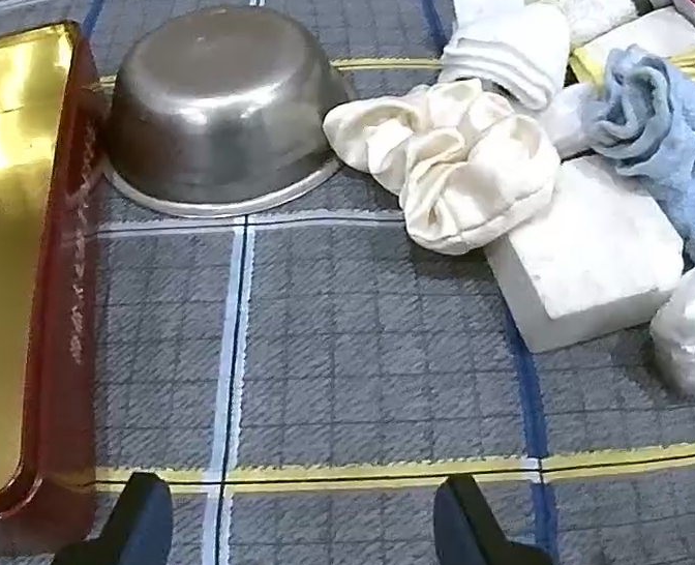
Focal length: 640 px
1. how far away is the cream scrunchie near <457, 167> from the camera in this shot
Around 227 millimetres
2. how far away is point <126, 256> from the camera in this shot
Around 248 millimetres
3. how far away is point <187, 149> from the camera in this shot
Around 251 millimetres
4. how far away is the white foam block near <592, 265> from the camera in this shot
Around 215 millimetres
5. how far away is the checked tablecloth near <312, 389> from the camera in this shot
Around 214 millimetres
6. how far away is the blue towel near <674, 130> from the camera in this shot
Around 217 millimetres
